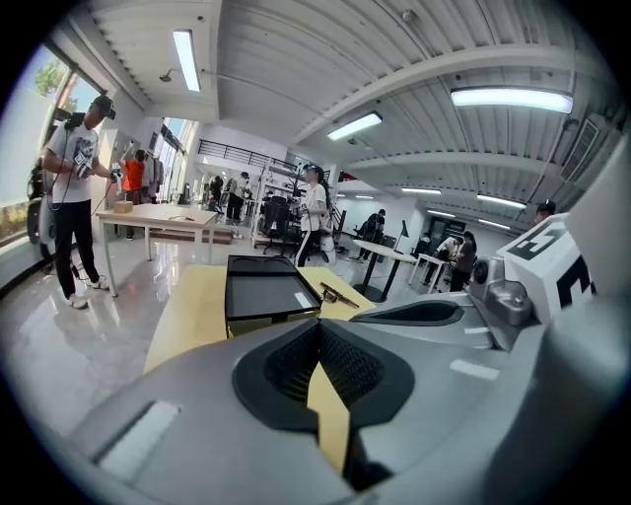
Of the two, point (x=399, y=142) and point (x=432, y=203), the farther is point (x=432, y=203).
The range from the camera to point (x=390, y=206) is 24.6 meters.
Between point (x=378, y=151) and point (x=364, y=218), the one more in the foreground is point (x=378, y=151).
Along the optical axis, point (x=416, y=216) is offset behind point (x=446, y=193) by 5.9 meters.
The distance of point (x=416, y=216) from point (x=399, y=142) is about 15.7 meters.
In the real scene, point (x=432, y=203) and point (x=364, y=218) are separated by 14.3 meters, point to point.
